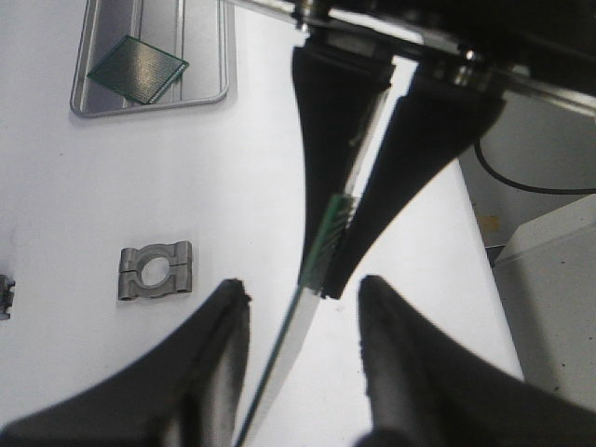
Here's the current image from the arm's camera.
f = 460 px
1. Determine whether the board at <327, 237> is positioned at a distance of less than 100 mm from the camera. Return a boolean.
False
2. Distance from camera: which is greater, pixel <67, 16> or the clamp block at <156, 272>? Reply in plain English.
Out of pixel <67, 16> and the clamp block at <156, 272>, the one further from the camera is pixel <67, 16>.
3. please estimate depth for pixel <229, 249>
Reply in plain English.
Pixel <229, 249> appears at a camera distance of 353 mm.
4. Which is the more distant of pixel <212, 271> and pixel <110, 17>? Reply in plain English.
Out of pixel <212, 271> and pixel <110, 17>, the one further from the camera is pixel <110, 17>.
